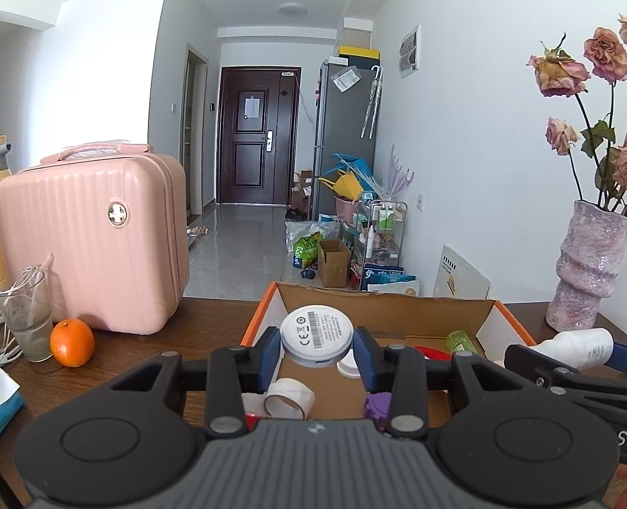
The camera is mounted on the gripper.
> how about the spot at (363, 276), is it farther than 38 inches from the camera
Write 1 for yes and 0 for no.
1
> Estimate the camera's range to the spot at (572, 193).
61.6 centimeters
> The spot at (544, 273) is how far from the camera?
73.5 centimeters
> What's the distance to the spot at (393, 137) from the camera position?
224.7 centimeters
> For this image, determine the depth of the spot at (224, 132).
420.7 centimeters
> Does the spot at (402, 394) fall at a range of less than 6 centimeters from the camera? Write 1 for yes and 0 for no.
0
